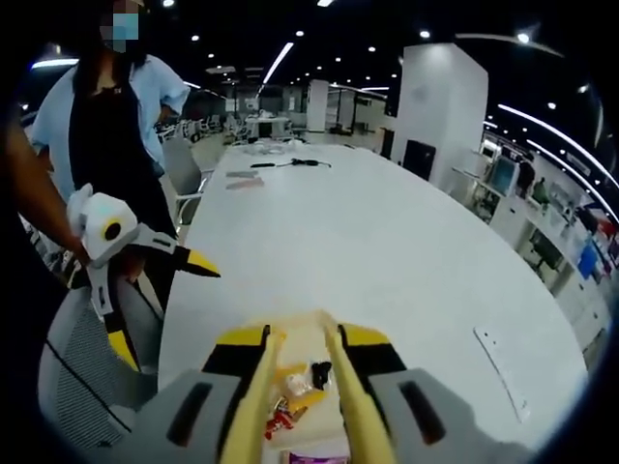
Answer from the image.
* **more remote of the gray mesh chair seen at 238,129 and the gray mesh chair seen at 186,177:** gray mesh chair seen at 238,129
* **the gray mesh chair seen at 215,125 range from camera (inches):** 210.5
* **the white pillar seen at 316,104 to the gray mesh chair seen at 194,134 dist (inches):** 154.1
